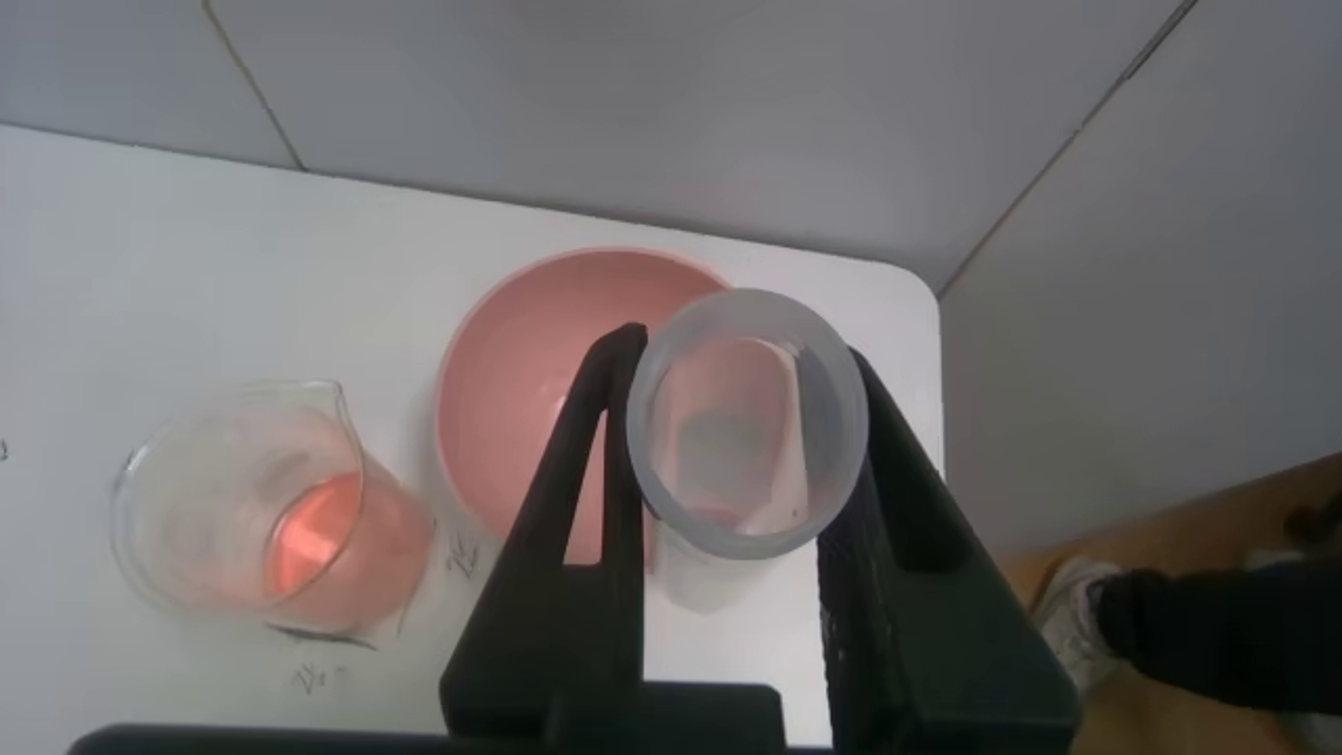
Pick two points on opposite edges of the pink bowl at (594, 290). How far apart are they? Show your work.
Physical size ≈ 12.9 cm
Opposite edges: (445, 470), (643, 250)
Size in pixels = √((643 - 445)² + (470 - 250)²) = 296 px
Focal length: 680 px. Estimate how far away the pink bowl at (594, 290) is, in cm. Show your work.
Depth = focal length · physical size / size in pixels = 680 · 12.9 / 296 = 29.6 cm
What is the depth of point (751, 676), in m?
0.307
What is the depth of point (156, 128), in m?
0.382
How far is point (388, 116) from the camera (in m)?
0.352
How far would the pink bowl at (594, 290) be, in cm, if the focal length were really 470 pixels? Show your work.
Depth = focal length · physical size / size in pixels = 470 · 12.9 / 296 = 20.5 cm
